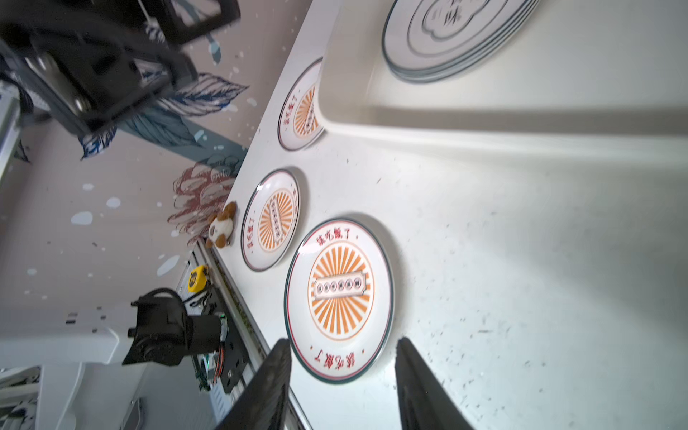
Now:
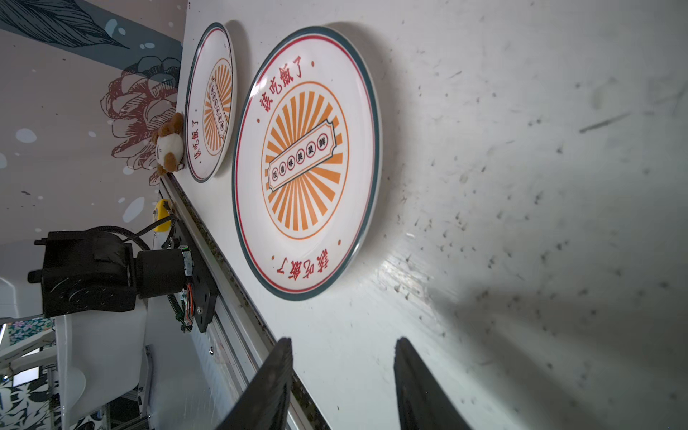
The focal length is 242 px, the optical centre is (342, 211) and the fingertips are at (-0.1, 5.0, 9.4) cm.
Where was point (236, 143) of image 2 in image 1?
[293, 258]
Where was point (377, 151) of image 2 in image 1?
[391, 304]
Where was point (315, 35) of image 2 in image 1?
[360, 226]
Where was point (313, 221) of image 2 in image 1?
[345, 330]
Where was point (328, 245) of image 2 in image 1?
[355, 350]
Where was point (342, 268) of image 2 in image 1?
[365, 370]
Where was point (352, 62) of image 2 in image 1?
[380, 252]
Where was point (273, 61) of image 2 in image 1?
[331, 223]
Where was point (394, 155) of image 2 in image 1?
[399, 308]
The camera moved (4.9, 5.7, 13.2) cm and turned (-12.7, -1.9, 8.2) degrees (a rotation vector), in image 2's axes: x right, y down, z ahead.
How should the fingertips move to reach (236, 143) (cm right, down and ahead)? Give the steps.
In image 1: (293, 258)
Lens distortion: small
Without the rotation = (293, 258) rotated by (12.7, 1.9, -8.2) degrees = (305, 210)
Disparity in x = 305 - 236 = 69 px
Pixels from centre = 305 - 342 = -37 px
Depth = (focal length * move right - pixels from centre * move ahead) / disparity = (242 * 4.9 - (-37) * 13.2) / 69 = (1185.8 - (-488.4)) / 69 = 1674.2 / 69 = 24.3 cm
Right of the camera ~ -10.7 cm
Down from the camera ~ -6.4 cm
From the fingertips = (right, down, depth) - fingertips = (-10.7, -6.4, 24.3) - (-0.1, 5.0, 9.4) = (-10.6, -11.4, 14.9) cm
If I closed now, would that point be between the fingertips? no
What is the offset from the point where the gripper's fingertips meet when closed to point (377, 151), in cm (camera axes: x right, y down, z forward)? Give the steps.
In image 1: (391, 304)
Lens distortion: small, but non-square pixels can throw off triangulation
Depth ~ 12.2 cm
Right of the camera ~ 1.7 cm
Down from the camera ~ -2.8 cm
From the fingertips = (right, down, depth) - fingertips = (1.7, -2.8, 12.2) - (-0.1, 5.0, 9.4) = (1.8, -7.8, 2.8) cm
If I closed now, would that point be between the fingertips? no
